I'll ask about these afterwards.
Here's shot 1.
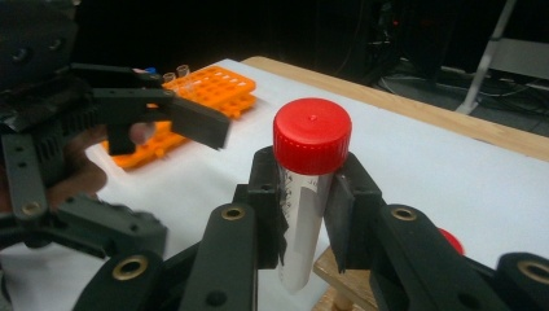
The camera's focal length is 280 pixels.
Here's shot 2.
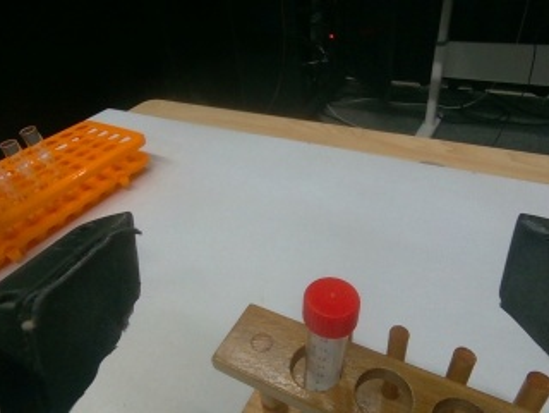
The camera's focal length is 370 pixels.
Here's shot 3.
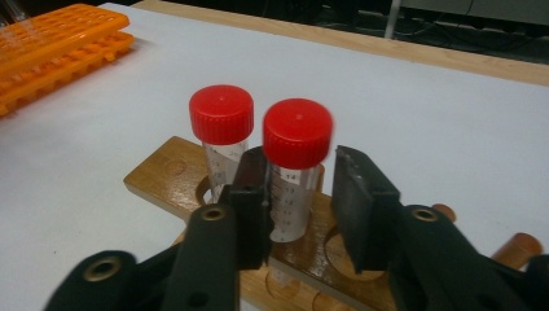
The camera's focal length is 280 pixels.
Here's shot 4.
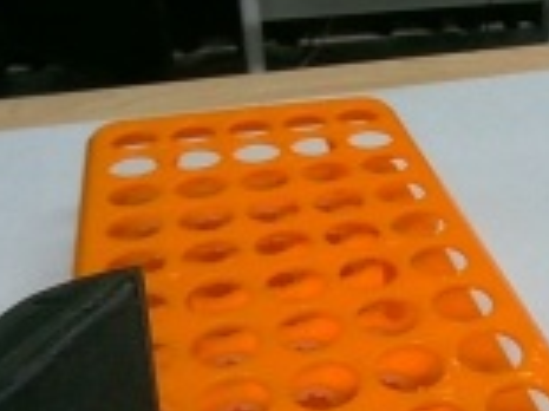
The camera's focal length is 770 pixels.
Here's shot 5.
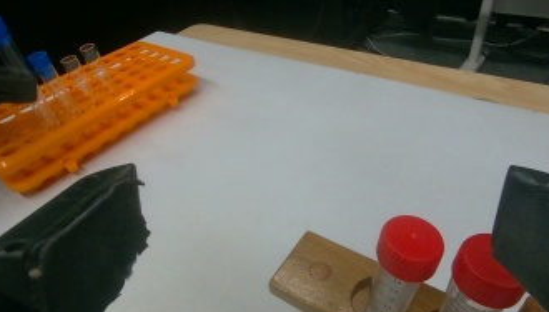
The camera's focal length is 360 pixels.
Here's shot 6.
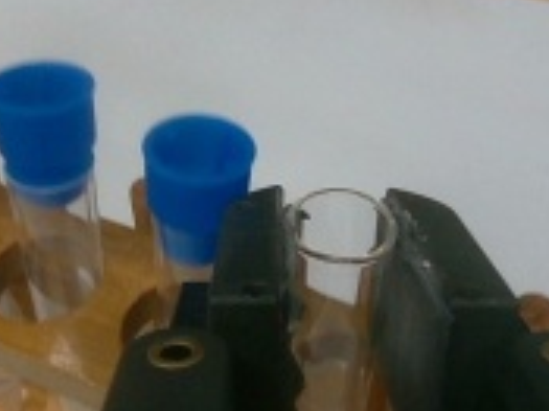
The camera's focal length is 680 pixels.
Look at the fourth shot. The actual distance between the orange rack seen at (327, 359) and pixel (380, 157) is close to 11.8 centimeters.
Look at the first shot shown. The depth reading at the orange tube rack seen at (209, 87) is 45.8 centimeters.
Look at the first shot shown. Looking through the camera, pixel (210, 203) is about 32.5 centimeters away.
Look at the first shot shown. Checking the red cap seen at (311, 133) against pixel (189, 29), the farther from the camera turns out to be pixel (189, 29).
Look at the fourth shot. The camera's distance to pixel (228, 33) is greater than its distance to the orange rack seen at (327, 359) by 197.0 centimeters.
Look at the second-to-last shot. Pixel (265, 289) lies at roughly 25.3 centimeters from the camera.
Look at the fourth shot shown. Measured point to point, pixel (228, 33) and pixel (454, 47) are 64.5 centimeters apart.
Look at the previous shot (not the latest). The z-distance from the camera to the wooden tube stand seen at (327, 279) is 16.1 centimeters.
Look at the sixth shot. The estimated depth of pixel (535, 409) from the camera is 6.5 centimeters.
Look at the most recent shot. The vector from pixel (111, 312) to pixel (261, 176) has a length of 15.8 centimeters.
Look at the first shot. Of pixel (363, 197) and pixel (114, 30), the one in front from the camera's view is pixel (363, 197).
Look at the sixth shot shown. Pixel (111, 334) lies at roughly 11.8 centimeters from the camera.
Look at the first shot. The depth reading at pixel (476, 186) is 31.7 centimeters.
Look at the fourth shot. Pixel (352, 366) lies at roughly 20.0 centimeters from the camera.
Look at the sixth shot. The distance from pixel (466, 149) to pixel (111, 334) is 20.5 centimeters.
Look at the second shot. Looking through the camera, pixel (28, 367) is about 5.8 centimeters away.
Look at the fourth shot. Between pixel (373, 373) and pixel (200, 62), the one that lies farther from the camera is pixel (200, 62).
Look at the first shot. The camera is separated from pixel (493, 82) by 175.7 centimeters.
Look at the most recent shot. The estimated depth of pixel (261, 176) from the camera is 27.5 centimeters.
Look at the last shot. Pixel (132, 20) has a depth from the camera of 36.2 centimeters.
